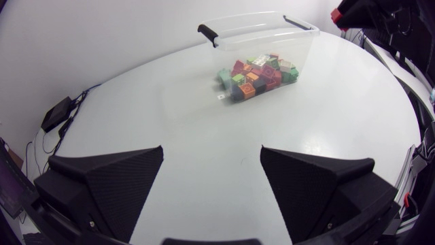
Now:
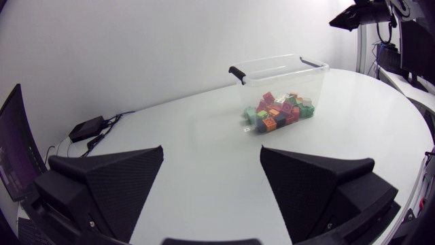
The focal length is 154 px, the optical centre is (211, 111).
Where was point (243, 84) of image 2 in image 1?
[215, 46]
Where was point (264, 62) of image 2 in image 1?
[240, 18]
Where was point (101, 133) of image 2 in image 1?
[70, 115]
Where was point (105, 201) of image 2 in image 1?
on the gripper
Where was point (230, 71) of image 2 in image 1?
[199, 30]
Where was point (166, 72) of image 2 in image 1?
[128, 36]
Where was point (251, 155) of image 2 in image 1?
[230, 128]
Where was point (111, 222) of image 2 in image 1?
on the gripper
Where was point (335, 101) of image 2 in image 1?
[320, 66]
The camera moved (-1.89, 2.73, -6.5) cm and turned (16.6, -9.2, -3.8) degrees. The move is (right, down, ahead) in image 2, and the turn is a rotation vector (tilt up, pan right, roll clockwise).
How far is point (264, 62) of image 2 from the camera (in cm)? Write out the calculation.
Same point in image 1: (240, 18)
Lens distortion: too large to triangulate
Estimated depth ≈ 48.8 cm
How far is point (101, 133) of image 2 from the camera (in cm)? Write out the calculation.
Same point in image 1: (70, 115)
Lens distortion: too large to triangulate
Estimated depth ≈ 63.8 cm
